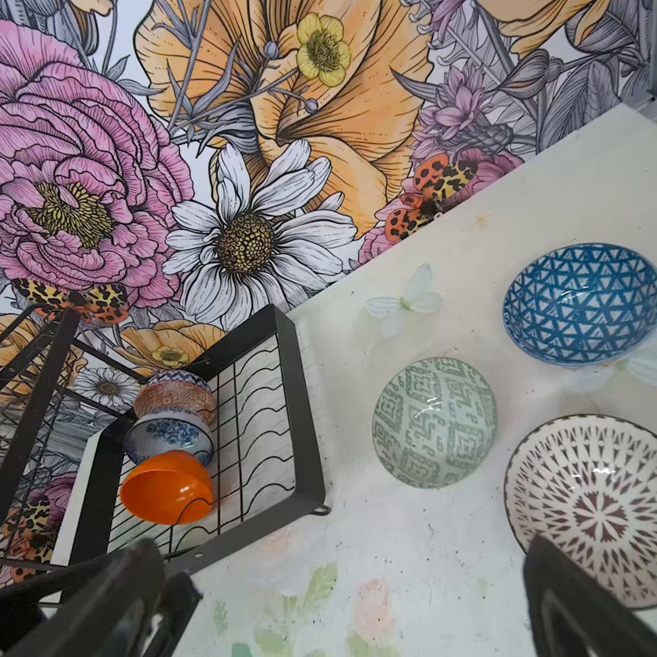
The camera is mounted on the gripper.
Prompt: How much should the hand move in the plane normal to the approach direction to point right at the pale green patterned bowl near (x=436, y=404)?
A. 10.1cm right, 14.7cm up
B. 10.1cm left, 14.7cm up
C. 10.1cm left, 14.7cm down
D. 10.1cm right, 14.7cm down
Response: D. 10.1cm right, 14.7cm down

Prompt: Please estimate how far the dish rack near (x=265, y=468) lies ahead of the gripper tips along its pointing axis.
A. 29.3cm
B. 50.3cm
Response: A. 29.3cm

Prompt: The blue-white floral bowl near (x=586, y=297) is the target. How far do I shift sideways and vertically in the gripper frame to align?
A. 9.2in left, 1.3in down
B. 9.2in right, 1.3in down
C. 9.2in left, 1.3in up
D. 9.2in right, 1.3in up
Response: B. 9.2in right, 1.3in down

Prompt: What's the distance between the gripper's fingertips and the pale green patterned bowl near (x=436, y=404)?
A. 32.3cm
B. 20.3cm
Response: A. 32.3cm

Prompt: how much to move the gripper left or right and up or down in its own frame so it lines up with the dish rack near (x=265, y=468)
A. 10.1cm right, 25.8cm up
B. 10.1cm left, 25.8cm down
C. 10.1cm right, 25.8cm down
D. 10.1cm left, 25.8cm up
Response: B. 10.1cm left, 25.8cm down

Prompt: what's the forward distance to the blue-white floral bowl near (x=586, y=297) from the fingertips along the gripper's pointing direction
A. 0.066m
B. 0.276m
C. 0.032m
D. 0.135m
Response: B. 0.276m

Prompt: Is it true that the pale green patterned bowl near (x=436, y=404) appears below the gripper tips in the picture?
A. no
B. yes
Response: A. no

